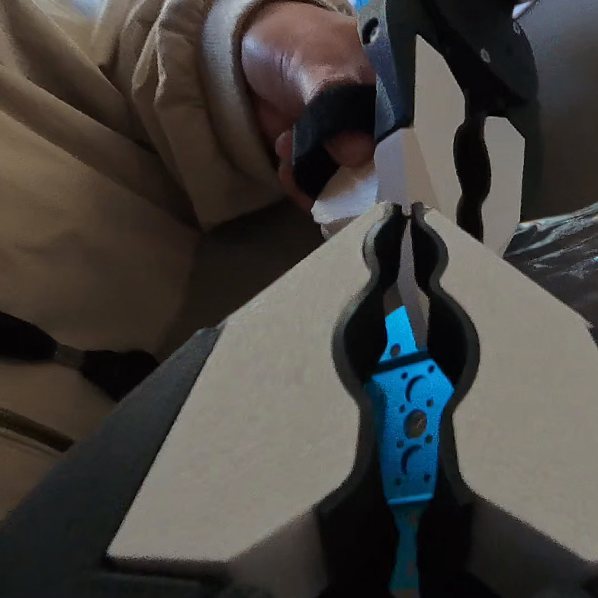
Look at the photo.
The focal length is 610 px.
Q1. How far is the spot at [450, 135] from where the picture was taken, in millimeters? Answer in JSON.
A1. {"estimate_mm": 188}

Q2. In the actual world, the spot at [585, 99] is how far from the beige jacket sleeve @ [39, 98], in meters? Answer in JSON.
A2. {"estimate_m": 0.290}

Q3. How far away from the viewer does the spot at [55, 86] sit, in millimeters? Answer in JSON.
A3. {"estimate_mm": 403}

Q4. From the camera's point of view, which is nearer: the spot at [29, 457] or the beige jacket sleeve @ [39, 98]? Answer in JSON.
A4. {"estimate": "spot at [29, 457]"}

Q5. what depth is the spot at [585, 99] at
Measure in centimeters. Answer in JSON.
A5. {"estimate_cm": 24.6}

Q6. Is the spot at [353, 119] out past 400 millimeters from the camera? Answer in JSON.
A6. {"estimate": false}

